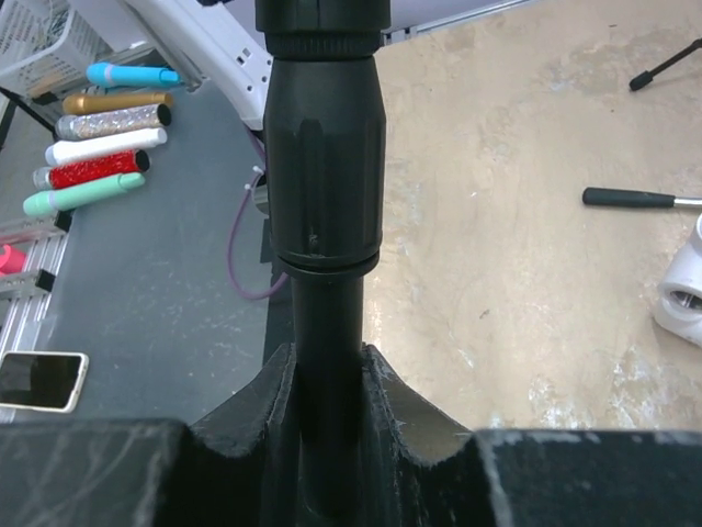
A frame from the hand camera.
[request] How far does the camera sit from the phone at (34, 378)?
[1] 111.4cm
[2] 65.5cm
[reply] [2]
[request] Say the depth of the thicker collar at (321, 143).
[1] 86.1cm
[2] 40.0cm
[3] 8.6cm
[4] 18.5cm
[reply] [3]
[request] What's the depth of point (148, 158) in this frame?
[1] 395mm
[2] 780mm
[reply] [2]
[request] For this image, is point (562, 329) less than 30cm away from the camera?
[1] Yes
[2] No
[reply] [2]
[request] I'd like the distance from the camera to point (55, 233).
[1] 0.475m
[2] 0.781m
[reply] [2]
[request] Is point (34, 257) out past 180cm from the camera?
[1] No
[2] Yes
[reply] [1]
